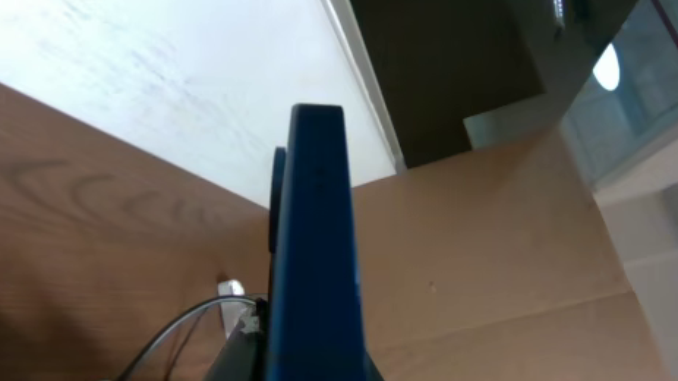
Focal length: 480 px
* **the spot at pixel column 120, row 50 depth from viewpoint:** 49 cm.
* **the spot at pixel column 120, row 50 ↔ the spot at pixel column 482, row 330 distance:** 99 cm.
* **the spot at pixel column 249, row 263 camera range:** 106 cm.
